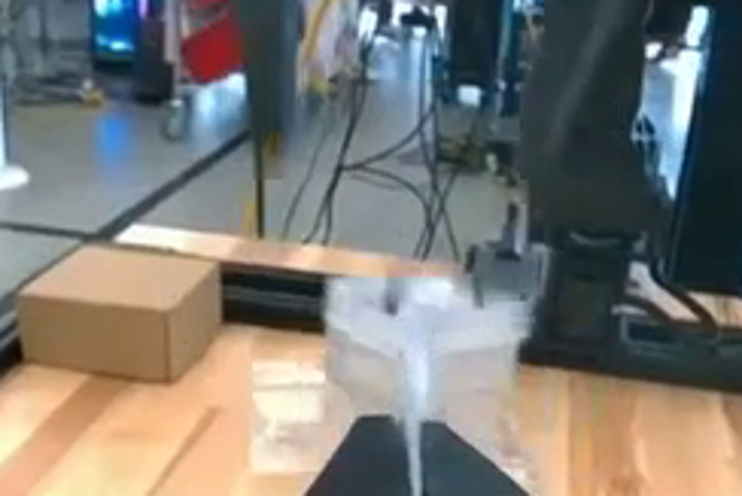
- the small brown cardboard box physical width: 0.135 m.
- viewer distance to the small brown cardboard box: 0.634 m.
